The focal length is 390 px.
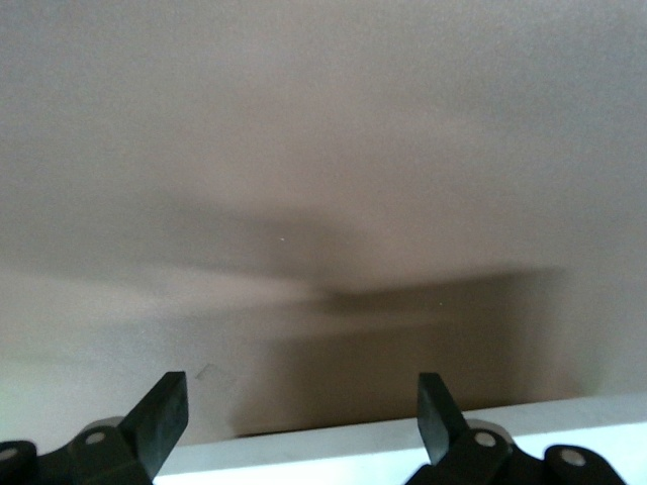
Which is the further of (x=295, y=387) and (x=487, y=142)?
(x=295, y=387)

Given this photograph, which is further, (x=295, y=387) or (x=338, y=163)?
(x=295, y=387)

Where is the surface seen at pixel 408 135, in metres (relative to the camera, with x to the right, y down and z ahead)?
(0.034, -0.046, 0.164)

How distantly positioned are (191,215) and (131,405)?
0.580 ft

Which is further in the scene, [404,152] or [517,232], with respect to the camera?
[517,232]

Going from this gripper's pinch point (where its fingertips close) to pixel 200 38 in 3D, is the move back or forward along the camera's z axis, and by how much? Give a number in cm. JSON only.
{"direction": "back", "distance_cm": 2.2}

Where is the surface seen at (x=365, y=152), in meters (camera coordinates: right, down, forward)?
(0.017, -0.041, 0.168)

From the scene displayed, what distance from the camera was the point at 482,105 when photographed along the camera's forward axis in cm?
15.6

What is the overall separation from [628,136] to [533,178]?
39mm

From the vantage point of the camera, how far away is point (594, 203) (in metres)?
0.183

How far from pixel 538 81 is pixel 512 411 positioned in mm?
131

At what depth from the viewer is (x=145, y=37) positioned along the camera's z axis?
5.58 inches

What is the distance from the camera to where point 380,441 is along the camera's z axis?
14.9 centimetres

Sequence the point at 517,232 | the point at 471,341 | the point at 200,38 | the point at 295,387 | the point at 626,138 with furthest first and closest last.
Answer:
the point at 295,387 → the point at 471,341 → the point at 517,232 → the point at 626,138 → the point at 200,38

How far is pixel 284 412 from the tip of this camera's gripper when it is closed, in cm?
13.8

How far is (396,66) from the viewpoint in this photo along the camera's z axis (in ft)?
0.484

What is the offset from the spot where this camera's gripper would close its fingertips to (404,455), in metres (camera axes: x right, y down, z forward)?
(0.040, 0.016, -0.018)

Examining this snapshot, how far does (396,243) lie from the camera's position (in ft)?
0.644

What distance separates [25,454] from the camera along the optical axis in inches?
3.89

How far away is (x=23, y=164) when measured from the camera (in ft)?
0.559

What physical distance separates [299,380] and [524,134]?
0.648 feet

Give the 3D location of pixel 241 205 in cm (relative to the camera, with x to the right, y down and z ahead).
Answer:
(-4.0, -1.9, 18.3)

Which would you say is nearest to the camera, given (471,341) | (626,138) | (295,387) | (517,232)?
(626,138)

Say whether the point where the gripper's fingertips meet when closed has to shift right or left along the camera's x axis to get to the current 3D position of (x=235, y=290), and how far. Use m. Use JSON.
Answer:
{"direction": "left", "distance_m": 0.040}

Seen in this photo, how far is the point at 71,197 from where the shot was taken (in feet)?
0.591

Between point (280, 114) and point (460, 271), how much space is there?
12.2 centimetres
